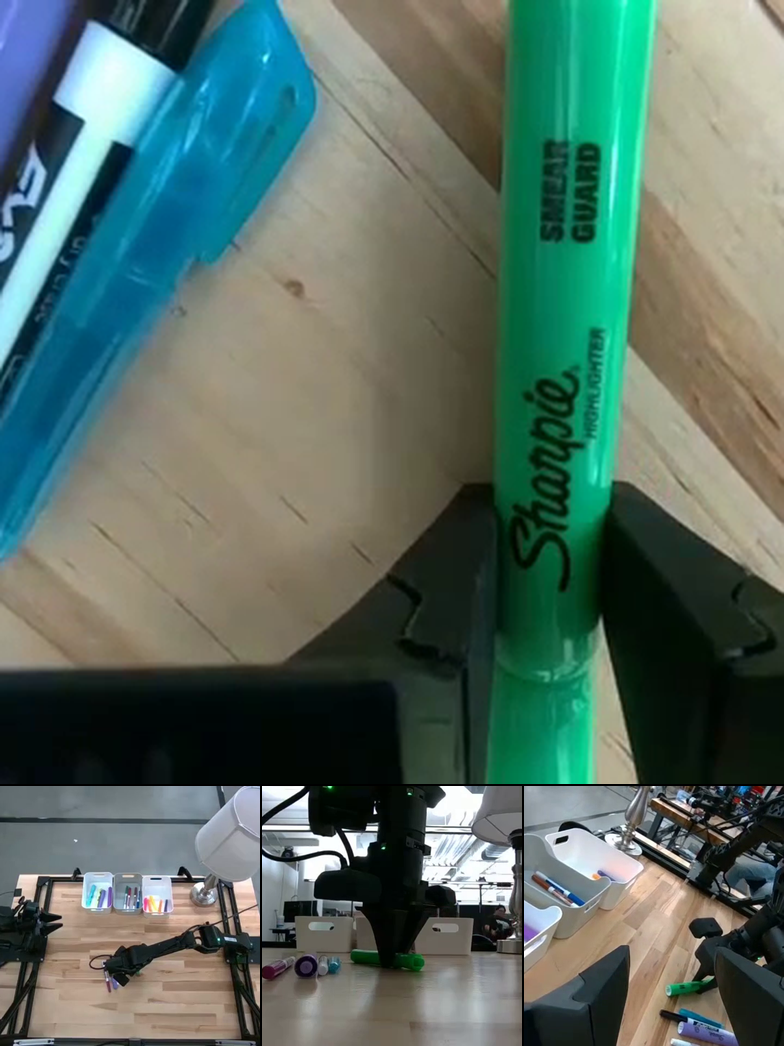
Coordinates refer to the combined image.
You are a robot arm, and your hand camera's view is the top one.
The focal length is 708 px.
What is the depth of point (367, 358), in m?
0.096
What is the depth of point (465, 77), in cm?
8.9
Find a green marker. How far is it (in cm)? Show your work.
Position in the image: (569, 328)
Edge pixels: (497, 389), (618, 393)
Size in pixels = √((618 − 497)² + (393 − 389)²) = 121 px
Actual size ≈ 1.5 cm
Depth = focal length × actual size ÷ size in pixels = 708 × 1.5 ÷ 121 = 8.8 cm
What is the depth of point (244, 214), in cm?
8.6
